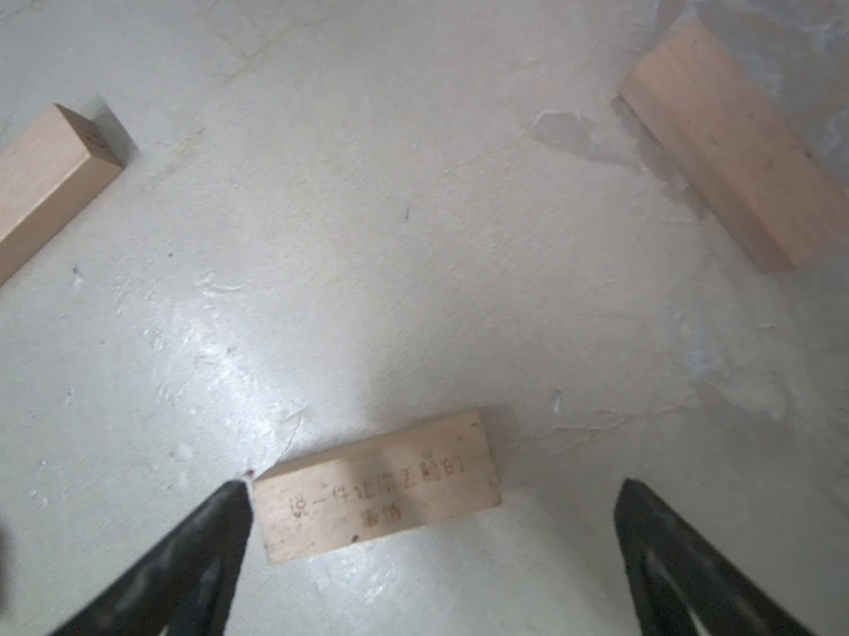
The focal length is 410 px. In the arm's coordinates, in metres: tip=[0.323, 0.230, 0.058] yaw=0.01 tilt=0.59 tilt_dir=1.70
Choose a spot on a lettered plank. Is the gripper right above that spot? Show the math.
Lettered plank: at (378, 487)
Where the gripper would land: (436, 468)
Offset right in the image: about -0.018 m
Offset up in the image: about -0.007 m
Image right, in the arm's axes = (cos(yaw), sin(yaw)) = (cos(0.01), sin(0.01)) = (1.000, 0.010)
Image up, in the arm's axes = (-sin(yaw), cos(yaw)) = (-0.010, 1.000)
Move = offset right * image right + offset up * image up = -0.018 * (1.000, 0.010) + (-0.007) * (-0.010, 1.000) = (-0.018, -0.007) m
Goal = tip + move = (0.323, 0.230) + (-0.018, -0.007) = (0.305, 0.223) m
Length of the move = sqrt((-0.018)^2 + (-0.007)^2) = 0.019 m
Lined up (within 0.02 m)? 0.019 < 0.02, so yes
